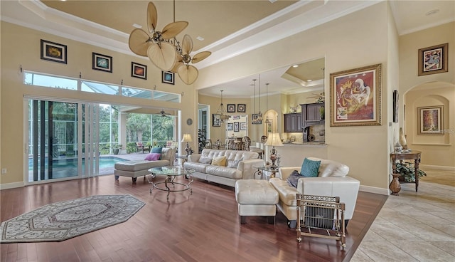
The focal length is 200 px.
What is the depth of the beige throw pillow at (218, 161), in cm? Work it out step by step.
Endpoints: (211, 161), (226, 161)
Actual size ≈ 40.9 cm
Size in the image = 226 - 211 = 15 px
Distance from the camera = focal length · actual size / size in the image = 200 · 40.9 / 15 = 545.3 cm
